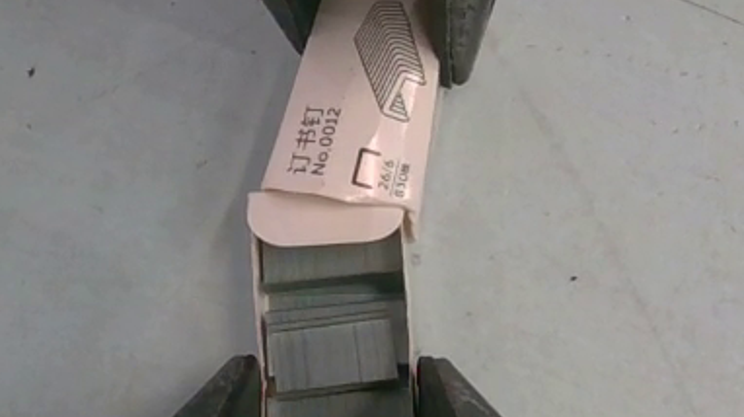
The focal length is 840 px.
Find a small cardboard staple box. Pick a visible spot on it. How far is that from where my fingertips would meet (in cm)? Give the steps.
Where the fingertips would meet: at (338, 377), depth ~ 14.9 cm
Small cardboard staple box: at (334, 205), depth ~ 14.8 cm
Ahead = object depth - fingertip depth = 14.8 - 14.9 = -0.1 cm
Right of the fingertips ~ -0.1 cm
Down from the fingertips ~ -3.0 cm
Distance = sqrt(ahead**2 + right**2 + down**2) = sqrt((-0.1)**2 + (-0.1)**2 + (-3.0)**2) = 3.0 cm
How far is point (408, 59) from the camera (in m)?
0.151
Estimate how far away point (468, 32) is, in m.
0.143
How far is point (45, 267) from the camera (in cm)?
17.2
